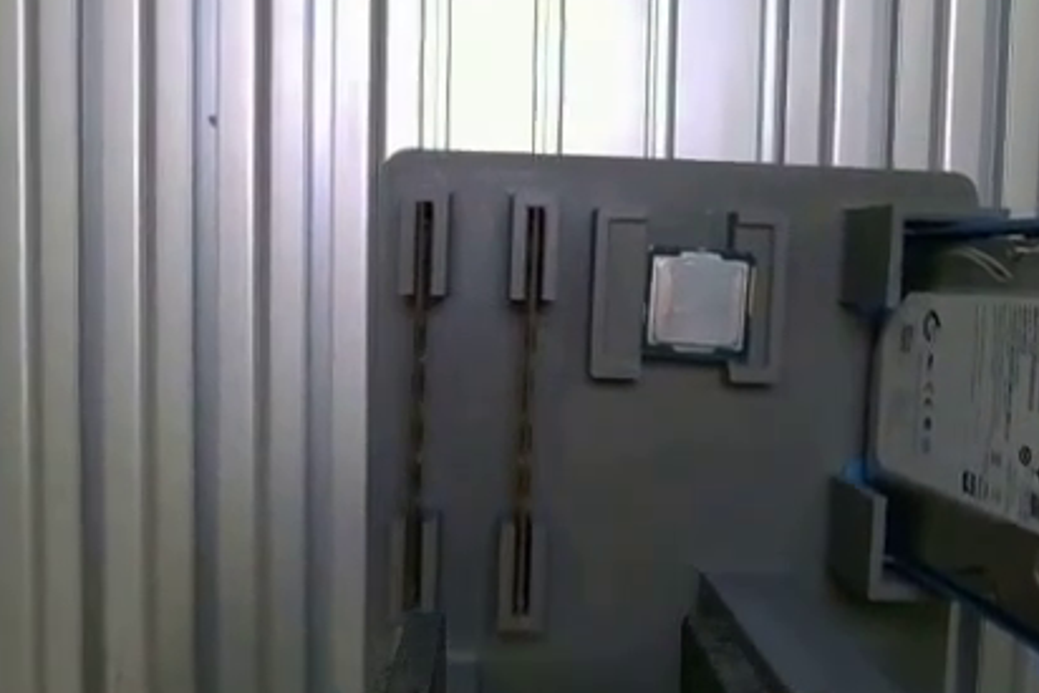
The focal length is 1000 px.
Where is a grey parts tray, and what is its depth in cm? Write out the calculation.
Pixel: (568, 462)
Edges: (371, 430), (857, 449)
Size in pixels = √((857 − 371)² + (449 − 430)²) = 486 px
Actual size ≈ 16.9 cm
Depth = focal length × actual size ÷ size in pixels = 1000 × 16.9 ÷ 486 = 34.8 cm
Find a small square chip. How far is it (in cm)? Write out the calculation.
Pixel: (697, 286)
Edges: (696, 355), (701, 249)
Size in pixels = √((701 − 696)² + (355 − 249)²) = 106 px
Actual size ≈ 3.5 cm
Depth = focal length × actual size ÷ size in pixels = 1000 × 3.5 ÷ 106 = 33.0 cm
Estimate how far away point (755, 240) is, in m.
0.333
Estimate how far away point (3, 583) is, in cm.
35.1
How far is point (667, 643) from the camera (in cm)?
35.0
